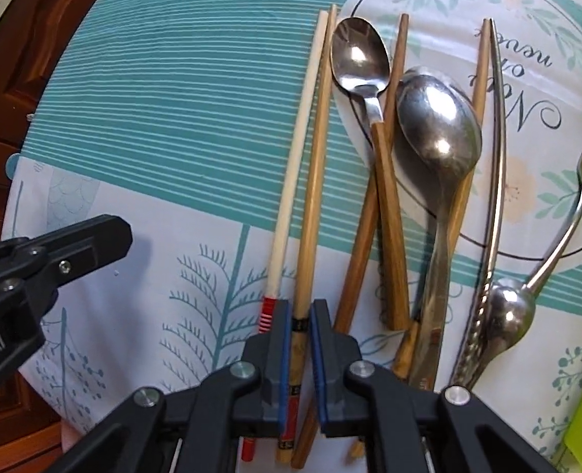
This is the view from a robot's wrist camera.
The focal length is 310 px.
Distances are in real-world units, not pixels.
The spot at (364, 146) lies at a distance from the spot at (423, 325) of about 8 cm.
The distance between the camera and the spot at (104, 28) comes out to 18 cm.
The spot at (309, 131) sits 14 cm from the camera.
